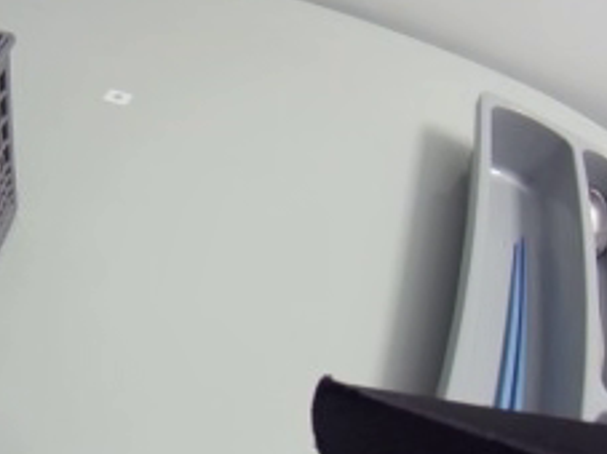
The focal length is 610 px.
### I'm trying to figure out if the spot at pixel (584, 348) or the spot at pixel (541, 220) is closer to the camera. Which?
The spot at pixel (584, 348)

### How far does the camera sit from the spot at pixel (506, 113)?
45.4 centimeters

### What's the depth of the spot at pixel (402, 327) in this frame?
34.9 centimeters

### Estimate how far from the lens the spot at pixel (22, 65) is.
42.4 centimeters

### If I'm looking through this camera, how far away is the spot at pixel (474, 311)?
30.7 centimeters

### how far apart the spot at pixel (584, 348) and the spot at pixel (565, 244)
9.9 centimeters

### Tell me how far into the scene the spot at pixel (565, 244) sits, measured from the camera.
39.6 centimeters

